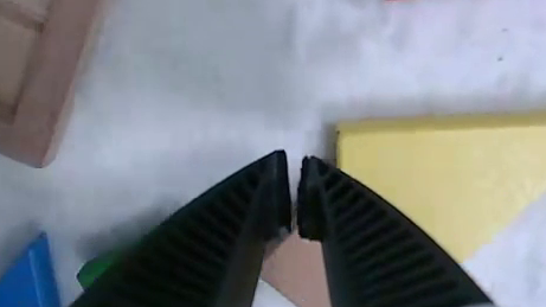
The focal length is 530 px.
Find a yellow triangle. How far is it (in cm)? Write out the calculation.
Pixel: (456, 164)
Opposite edges: (480, 115), (486, 244)
Size in pixels = sqrt((486 - 480)^2 + (244 - 115)^2) = 129 px
Physical size: about 3.3 cm
Distance from the camera = focal length * physical size / size in pixels = 530 * 3.3 / 129 = 13.6 cm
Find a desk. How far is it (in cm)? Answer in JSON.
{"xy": [255, 11], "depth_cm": 12.8}
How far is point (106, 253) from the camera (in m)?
0.147
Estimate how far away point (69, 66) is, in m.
0.126
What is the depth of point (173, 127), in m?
0.136
